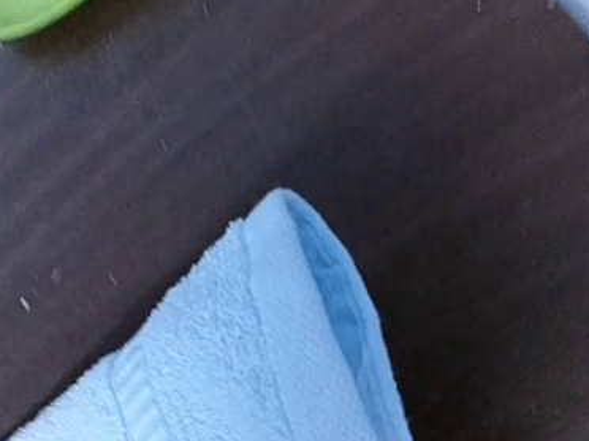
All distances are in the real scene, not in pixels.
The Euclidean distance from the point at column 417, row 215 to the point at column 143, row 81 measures 0.13m.
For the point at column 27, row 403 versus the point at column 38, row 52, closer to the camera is the point at column 27, row 403.
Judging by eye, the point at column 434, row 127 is 0.17m from the camera.
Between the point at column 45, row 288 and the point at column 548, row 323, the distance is 0.20m.
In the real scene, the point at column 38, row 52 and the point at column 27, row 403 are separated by 0.17m, point to point.
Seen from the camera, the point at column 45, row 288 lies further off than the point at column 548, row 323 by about 0.07m.
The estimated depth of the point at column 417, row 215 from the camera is 0.17m.
